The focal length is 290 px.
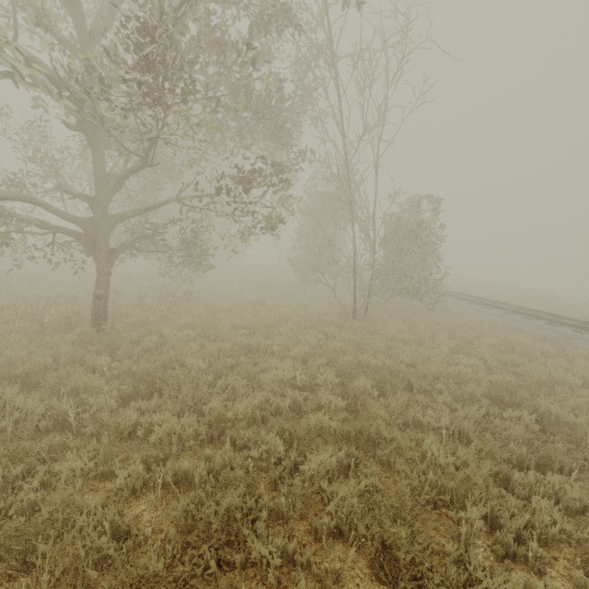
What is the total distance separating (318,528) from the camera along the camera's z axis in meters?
3.38

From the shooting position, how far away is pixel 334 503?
132 inches

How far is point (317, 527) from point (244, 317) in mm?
7479

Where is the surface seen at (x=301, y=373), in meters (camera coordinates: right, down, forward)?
(0.16, 1.83, 6.87)

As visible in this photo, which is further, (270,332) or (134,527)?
(270,332)

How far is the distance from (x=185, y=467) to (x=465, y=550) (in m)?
3.54

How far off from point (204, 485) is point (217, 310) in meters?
8.00

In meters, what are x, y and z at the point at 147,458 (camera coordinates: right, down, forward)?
(-2.05, 2.30, 4.12)

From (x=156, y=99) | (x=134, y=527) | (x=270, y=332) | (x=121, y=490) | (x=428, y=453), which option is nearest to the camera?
(x=134, y=527)

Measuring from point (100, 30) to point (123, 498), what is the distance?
9691 millimetres

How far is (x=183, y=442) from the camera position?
4.81 m

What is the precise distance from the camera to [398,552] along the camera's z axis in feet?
9.04

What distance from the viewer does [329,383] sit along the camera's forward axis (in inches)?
251

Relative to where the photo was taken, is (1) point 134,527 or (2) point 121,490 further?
(2) point 121,490

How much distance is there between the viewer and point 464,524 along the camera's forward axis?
3.47 meters

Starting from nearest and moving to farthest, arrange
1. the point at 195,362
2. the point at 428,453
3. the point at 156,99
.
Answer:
1. the point at 428,453
2. the point at 156,99
3. the point at 195,362

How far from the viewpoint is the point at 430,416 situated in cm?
573

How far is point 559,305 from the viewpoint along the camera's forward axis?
19.5m

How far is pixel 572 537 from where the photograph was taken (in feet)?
11.7

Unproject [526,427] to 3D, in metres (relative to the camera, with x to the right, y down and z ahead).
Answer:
(4.48, 2.56, 5.67)

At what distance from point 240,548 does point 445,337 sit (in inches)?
383

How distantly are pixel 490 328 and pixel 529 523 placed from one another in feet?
35.5

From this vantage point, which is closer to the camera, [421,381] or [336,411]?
[336,411]
